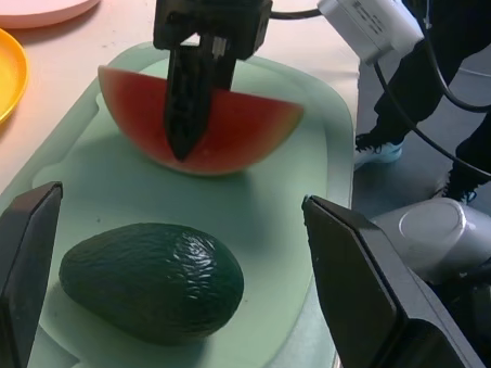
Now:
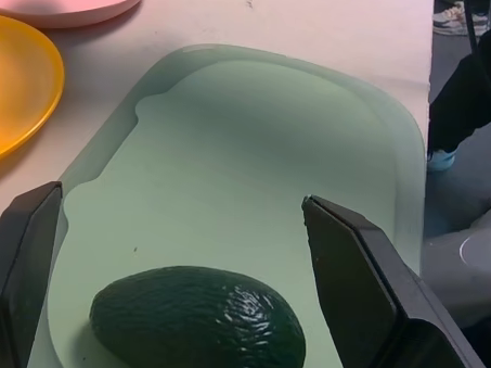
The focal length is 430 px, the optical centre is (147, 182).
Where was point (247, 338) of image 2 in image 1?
[193, 272]
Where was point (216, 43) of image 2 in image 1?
hidden
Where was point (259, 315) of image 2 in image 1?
[202, 254]
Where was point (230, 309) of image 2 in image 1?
[178, 251]
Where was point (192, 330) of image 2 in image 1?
[146, 269]
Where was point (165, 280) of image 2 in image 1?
[123, 233]
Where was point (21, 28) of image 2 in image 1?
out of view
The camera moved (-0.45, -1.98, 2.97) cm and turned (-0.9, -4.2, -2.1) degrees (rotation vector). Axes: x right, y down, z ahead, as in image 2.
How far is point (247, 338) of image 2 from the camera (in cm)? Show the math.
In image 1: (193, 272)
Lens distortion: small
Without the rotation = (193, 272) rotated by (0.9, 4.2, 2.1) degrees = (222, 268)
Parallax in y = 268 - 338 = -70 px
Pixels from centre = 268 - 182 = 86 px
Depth = (focal length × move down - pixels from centre × move ahead) / parallax = (430 × (-1.98) - 86 × 2.97) / (-70) = (-851.4 - 255.42) / (-70) = -1106.82 / (-70) = 15.8 cm
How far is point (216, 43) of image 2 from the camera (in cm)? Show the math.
In image 1: hidden, so can't triangulate
Depth ≈ 40.1 cm
